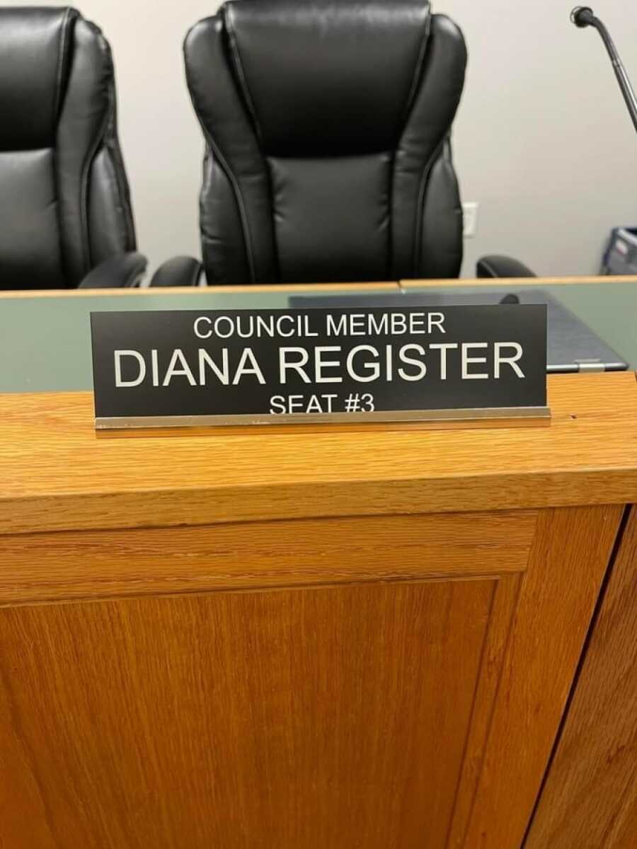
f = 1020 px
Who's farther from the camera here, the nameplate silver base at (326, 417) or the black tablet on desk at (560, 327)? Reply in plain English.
Looking at the nameplate silver base at (326, 417) and the black tablet on desk at (560, 327), the one further back is the black tablet on desk.
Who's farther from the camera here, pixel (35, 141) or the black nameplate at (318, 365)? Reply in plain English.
Looking at pixel (35, 141) and the black nameplate at (318, 365), the one further back is pixel (35, 141).
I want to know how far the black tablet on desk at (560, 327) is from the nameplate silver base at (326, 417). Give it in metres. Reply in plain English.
Going straight from the black tablet on desk at (560, 327) to the nameplate silver base at (326, 417) covers 0.251 metres.
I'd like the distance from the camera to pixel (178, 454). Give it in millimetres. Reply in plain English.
The range from the camera to pixel (178, 454) is 563 millimetres.
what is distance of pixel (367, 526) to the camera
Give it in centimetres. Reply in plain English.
The estimated depth of pixel (367, 526) from the camera is 57.3 centimetres.
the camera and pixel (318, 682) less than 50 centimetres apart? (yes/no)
No
